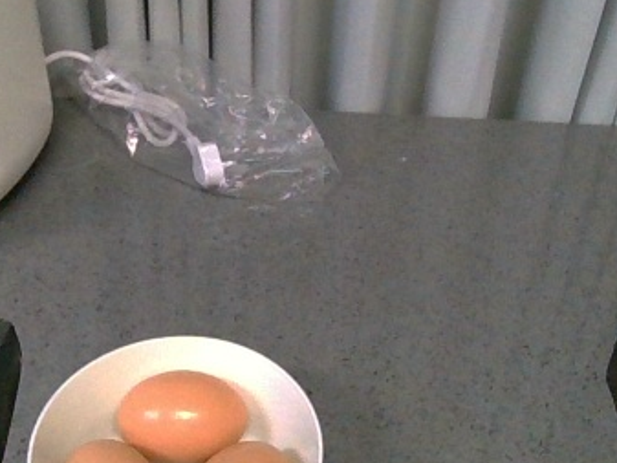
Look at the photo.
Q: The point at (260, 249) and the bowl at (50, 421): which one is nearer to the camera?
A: Should be the bowl at (50, 421).
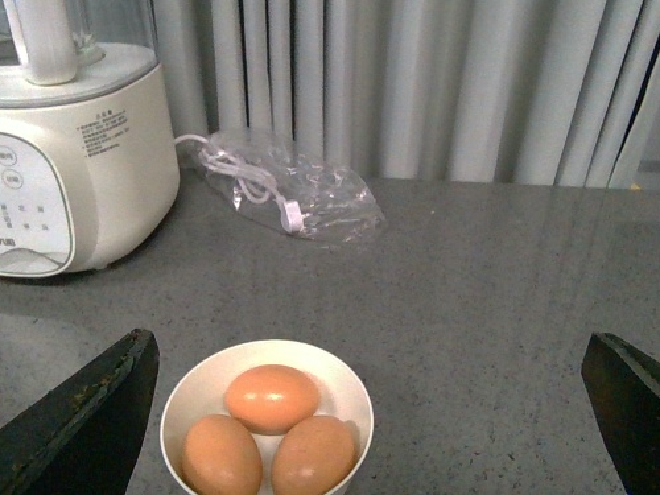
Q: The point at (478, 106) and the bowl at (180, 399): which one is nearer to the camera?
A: Should be the bowl at (180, 399).
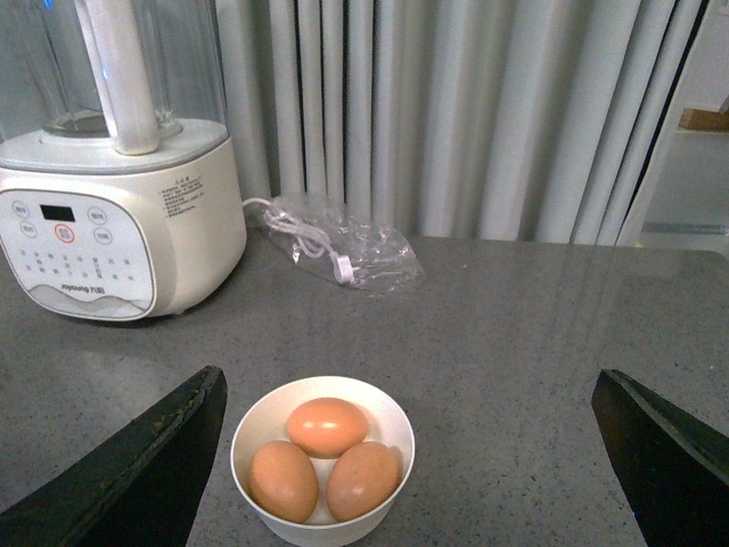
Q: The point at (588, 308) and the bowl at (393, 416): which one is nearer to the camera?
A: Should be the bowl at (393, 416).
